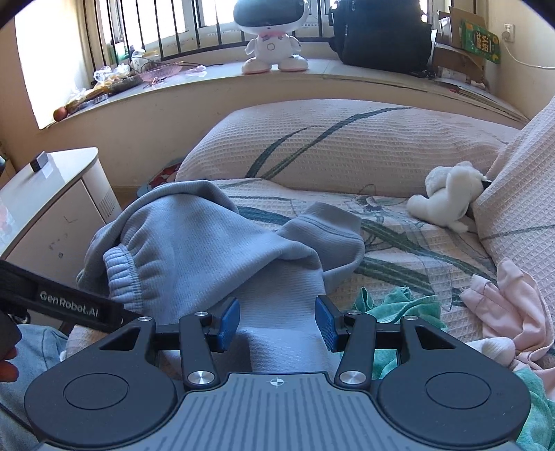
Q: Can you tell if the spot at pixel (167,259) is closer to the camera than the spot at pixel (350,77)? True or false?
A: True
Q: Estimate the distance from the camera to the crumpled teal cloth at (399,305). Roughly is fine. Spell it out.
A: Two hundred ten millimetres
Q: Estimate depth: the spot at pixel (306,181). Roughly is fine. Spell it out.
A: Four hundred twenty-four millimetres
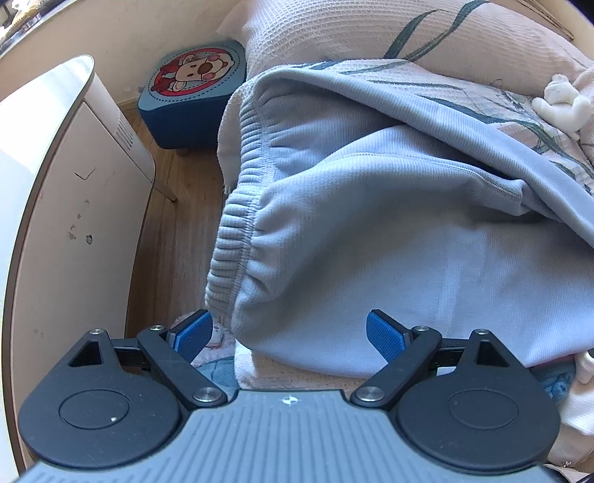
Q: Can you tell if the spot at pixel (230,54) is closer to the camera than the elastic waistband at (237,222)? True or false?
A: False
Q: Estimate the distance from the camera to the spot at pixel (446,127). Roughly is fine. Spell it out.
A: One hundred eighty-two millimetres
Q: Estimate depth: the spot at pixel (274,430). Roughly is fine. Spell it out.
A: Forty-eight millimetres
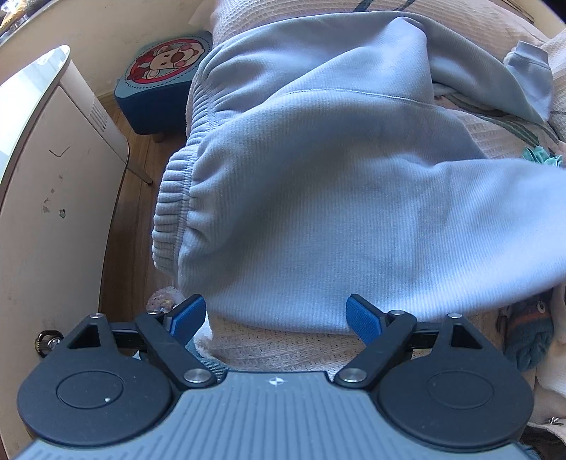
Q: Can you tell if the cream knitted bed cover at (269,349) is closer to the camera than the blue cartoon-print stool at (159,81)? True or false?
A: True
Q: Estimate the distance from the camera to the light blue sweatshirt at (318,184). Roughly is fine. Spell it out.
A: One hundred seventy-six millimetres
Q: Estimate depth: the spot at pixel (96,383). Roughly is fine. Spell it out.
A: Forty-eight millimetres
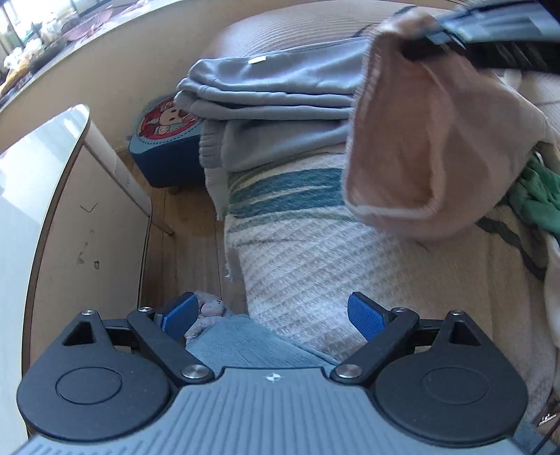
Q: Can you tell if the spot at pixel (208,133) is closer to the camera than the spot at pixel (163,256)? True or false?
A: True
Q: Estimate the distance from the camera to the spot at pixel (246,271). Roughly is fine. Spell it out.
A: Two hundred sixty-eight millimetres
Q: Estimate depth: the spot at pixel (235,21). Roughly is fine. Spell it out.
A: Five hundred fourteen millimetres
